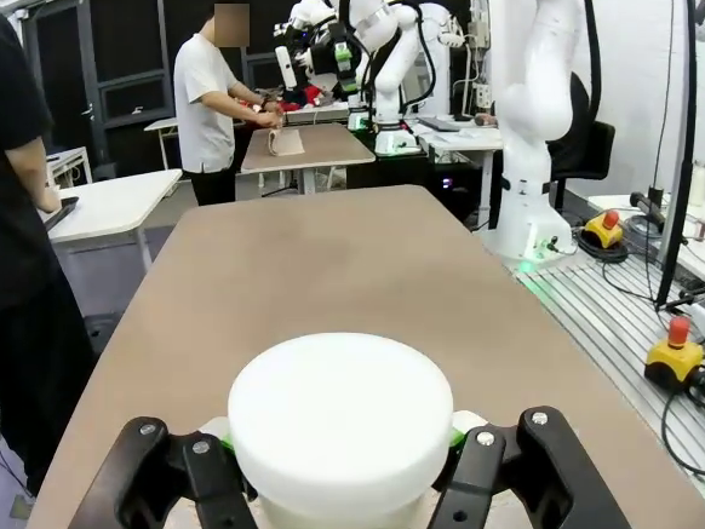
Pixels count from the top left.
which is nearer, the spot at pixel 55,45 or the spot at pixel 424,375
spot at pixel 424,375

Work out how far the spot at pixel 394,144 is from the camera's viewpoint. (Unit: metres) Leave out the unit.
2.04

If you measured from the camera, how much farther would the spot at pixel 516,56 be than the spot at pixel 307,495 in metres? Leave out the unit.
3.81

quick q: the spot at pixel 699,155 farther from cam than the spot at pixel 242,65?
no

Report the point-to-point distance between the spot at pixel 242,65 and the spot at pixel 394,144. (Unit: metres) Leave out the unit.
2.96

